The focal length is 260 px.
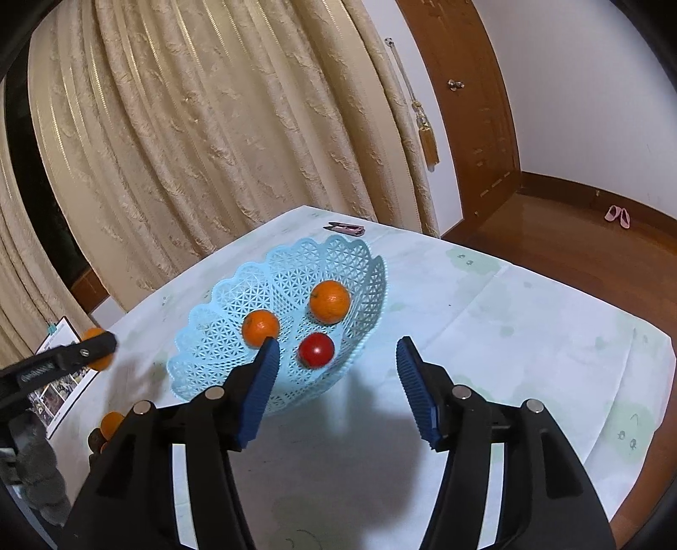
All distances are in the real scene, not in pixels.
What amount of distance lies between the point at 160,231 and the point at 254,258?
1.475ft

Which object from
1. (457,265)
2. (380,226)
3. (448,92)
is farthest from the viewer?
(448,92)

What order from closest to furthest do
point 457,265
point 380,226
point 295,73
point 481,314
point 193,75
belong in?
1. point 481,314
2. point 457,265
3. point 380,226
4. point 193,75
5. point 295,73

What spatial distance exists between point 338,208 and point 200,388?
0.79 meters

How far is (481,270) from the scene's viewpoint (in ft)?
0.74

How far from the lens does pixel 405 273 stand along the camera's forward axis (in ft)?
0.88

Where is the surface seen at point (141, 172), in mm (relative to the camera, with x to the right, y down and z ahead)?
(-577, -312, 564)

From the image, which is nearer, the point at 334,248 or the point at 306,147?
the point at 334,248

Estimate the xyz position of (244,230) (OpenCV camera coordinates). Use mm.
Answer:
(-279, -145, 755)

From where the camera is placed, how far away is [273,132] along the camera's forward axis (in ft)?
2.32

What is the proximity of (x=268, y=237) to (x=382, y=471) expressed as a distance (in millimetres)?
461

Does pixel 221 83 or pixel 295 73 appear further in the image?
pixel 295 73

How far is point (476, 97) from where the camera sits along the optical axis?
118.4cm

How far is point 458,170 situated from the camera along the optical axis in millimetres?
1282

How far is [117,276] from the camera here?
0.58 m

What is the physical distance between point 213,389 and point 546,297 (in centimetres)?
24.1

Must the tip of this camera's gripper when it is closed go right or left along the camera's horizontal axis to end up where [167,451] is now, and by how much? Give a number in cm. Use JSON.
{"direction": "left", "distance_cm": 5.4}

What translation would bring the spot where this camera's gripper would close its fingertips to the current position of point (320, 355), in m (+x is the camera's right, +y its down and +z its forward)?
(-0.013, 0.023, 0.064)

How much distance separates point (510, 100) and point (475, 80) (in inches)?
22.22

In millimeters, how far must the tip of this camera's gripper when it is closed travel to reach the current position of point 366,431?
70

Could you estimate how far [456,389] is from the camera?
7.6cm

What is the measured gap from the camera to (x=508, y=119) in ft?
4.69

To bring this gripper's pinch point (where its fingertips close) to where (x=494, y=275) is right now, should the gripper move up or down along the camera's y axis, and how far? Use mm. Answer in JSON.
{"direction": "up", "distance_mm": 39}

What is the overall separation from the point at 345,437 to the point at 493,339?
128mm

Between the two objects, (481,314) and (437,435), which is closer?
(437,435)

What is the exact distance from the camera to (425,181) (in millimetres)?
920

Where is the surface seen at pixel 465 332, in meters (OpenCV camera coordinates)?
(0.101, 0.042, 0.181)
